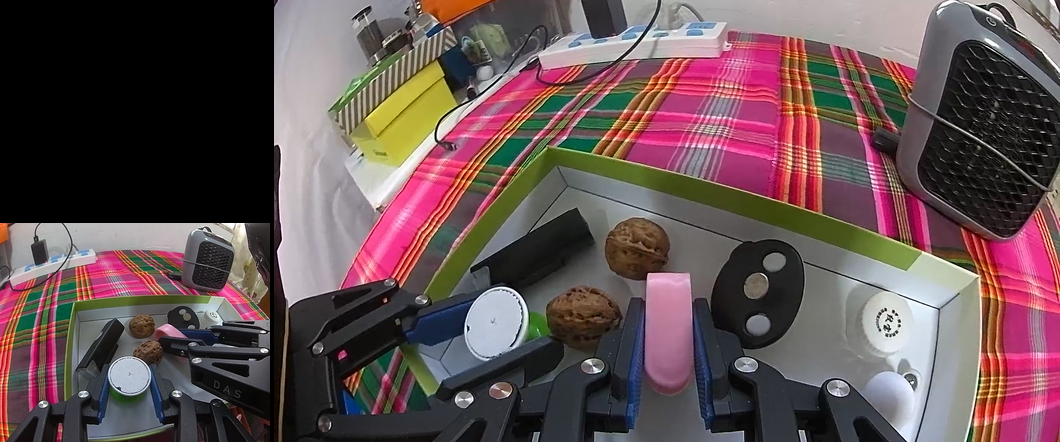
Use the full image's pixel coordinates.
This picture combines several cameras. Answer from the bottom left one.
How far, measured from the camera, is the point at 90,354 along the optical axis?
0.377ft

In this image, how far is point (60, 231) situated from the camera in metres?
0.327

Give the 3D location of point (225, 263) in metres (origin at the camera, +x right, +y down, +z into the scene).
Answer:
(0.190, -0.142, 0.210)

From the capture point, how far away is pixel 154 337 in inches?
6.43

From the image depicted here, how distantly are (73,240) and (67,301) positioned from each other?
13.50 inches

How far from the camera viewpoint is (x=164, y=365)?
0.145m

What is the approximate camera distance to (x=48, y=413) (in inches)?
2.16

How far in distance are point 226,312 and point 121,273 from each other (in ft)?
0.760

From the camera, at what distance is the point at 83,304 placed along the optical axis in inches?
6.08

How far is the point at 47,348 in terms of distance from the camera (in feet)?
0.470

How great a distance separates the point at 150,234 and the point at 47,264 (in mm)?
390

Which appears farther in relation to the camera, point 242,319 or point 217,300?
point 217,300

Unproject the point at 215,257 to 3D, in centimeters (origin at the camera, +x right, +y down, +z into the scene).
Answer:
(16.1, -14.7, 20.5)

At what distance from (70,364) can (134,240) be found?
0.508 m

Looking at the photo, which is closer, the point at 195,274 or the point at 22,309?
the point at 22,309

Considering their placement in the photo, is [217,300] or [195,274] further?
[195,274]

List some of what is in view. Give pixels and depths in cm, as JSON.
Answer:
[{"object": "upright white-lidded jar", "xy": [128, 376], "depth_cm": 10.4}, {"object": "box", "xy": [72, 324], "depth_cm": 13.2}]

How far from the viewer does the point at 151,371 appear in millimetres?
107
